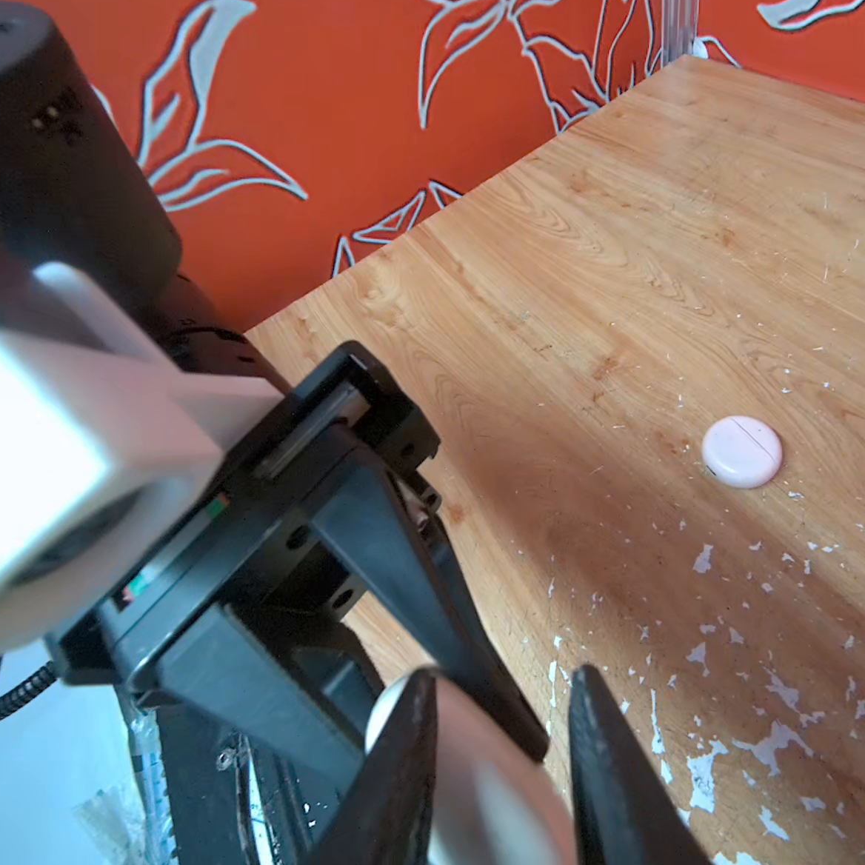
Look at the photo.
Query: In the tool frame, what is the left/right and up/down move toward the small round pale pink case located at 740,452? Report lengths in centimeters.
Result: right by 15.6; down by 8.6
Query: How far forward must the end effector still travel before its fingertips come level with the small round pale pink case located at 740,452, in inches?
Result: 9.0
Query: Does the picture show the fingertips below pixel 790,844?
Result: no
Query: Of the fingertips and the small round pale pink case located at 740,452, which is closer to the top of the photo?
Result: the small round pale pink case located at 740,452
